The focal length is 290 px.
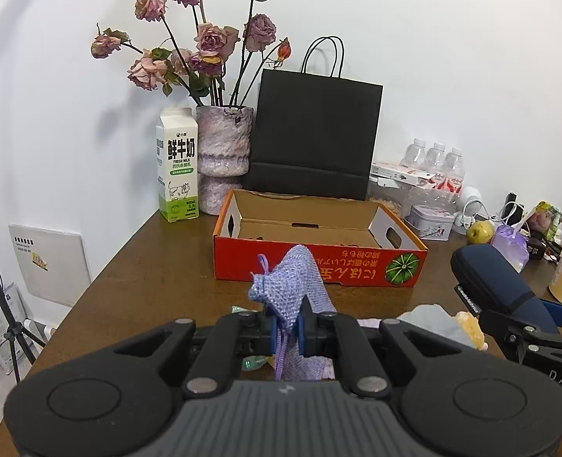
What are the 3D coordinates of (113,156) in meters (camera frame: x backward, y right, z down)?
(-0.686, -0.461, -0.196)

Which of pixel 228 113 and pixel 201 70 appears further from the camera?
pixel 228 113

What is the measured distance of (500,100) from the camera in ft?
1.991

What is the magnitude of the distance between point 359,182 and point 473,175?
41.4cm

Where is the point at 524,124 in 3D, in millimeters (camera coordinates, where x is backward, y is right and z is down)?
(-627, 767, -330)

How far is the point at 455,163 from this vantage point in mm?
664

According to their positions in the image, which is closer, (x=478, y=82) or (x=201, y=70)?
(x=201, y=70)

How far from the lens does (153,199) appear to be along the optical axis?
0.738 metres

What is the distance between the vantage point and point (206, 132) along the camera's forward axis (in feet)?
1.811

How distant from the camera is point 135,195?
73.3 cm

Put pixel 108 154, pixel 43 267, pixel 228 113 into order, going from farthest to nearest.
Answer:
pixel 43 267 > pixel 108 154 > pixel 228 113

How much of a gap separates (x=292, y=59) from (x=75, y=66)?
2.011ft

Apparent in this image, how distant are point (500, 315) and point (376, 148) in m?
0.603

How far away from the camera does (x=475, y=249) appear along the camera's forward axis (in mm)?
195

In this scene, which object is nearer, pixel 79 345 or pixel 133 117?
pixel 79 345

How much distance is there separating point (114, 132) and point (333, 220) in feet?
2.012

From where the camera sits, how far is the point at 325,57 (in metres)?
0.596

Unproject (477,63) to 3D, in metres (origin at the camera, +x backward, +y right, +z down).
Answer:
(-0.569, 0.541, -0.461)

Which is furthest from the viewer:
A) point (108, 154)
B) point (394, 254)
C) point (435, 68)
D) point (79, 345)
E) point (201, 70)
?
point (108, 154)

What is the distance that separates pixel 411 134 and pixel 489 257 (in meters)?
0.574

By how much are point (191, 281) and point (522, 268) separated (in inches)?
27.36

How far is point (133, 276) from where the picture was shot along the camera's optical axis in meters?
0.394

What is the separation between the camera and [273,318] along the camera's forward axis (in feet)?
0.354
